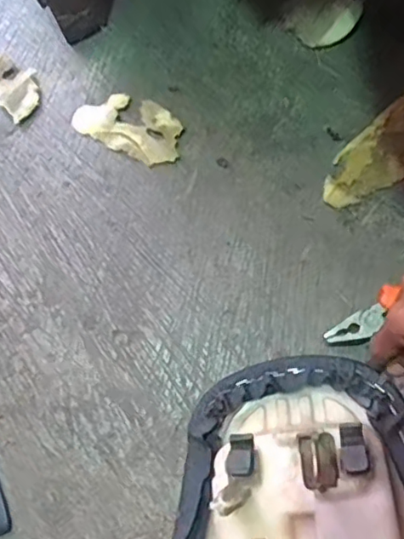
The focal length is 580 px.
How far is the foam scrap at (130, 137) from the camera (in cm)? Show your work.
Edge pixels: (76, 109), (179, 156)
Physical span ≈ 11.7 cm
Apparent span = √((179 - 76)² + (156 - 109)²) = 113 px
Distance = focal length × physical span / apparent span = 580 × 11.7 / 113 = 60.1 cm
